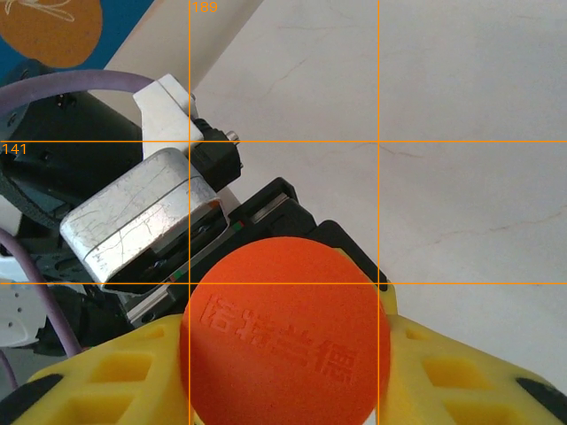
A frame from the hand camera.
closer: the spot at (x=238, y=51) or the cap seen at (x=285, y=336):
the cap seen at (x=285, y=336)
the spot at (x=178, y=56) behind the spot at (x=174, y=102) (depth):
59.7 cm
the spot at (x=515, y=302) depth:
32.3 cm
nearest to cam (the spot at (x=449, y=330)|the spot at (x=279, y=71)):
the spot at (x=449, y=330)
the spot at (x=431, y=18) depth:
47.8 cm
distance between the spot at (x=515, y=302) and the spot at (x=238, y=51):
60.7 cm
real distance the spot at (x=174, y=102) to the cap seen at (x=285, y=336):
8.7 cm
